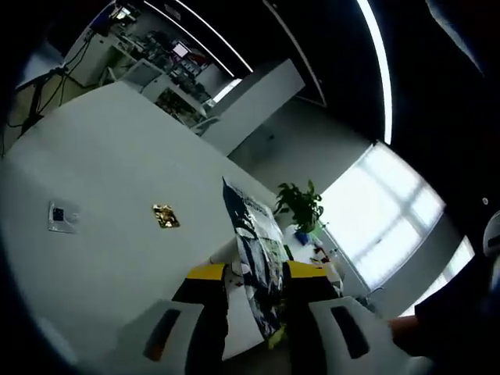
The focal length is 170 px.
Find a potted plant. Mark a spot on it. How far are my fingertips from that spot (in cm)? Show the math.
Where the fingertips would meet: pixel (249, 251), depth ≈ 12.4 cm
Potted plant: pixel (302, 203), depth ≈ 106.0 cm
Forward = object depth - fingertip depth = 106.0 - 12.4 = 93.6 cm
Right of the fingertips ≈ 33.2 cm
Down from the fingertips ≈ 5.6 cm
Distance = √(forward² + right² + down²) = √(93.6² + 33.2² + 5.6²) = 99.5 cm
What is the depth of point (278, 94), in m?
2.84
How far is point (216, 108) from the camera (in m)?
2.93
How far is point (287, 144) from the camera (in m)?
3.30
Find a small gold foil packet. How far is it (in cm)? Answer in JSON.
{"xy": [164, 212], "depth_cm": 36.2}
